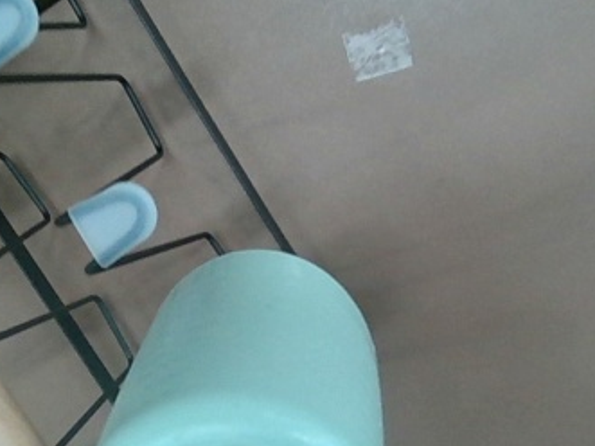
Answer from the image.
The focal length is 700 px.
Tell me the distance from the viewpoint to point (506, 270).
Roughly 34.8 cm
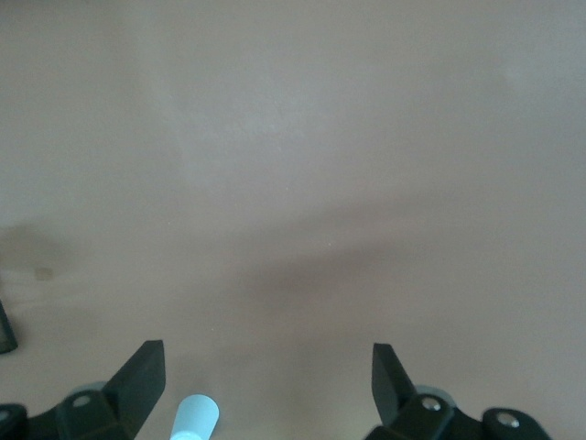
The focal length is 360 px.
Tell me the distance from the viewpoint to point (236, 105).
Roughly 56.2 cm
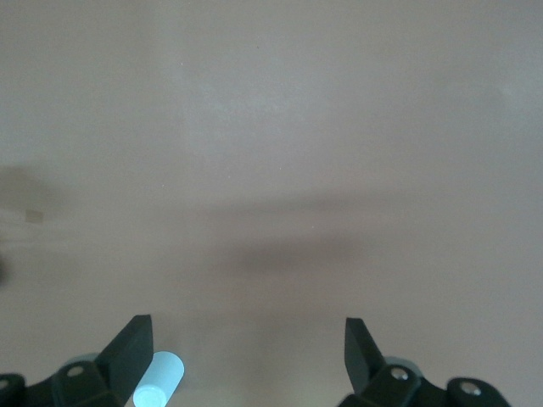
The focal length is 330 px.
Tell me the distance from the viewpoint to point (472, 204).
Roughly 58.1 cm
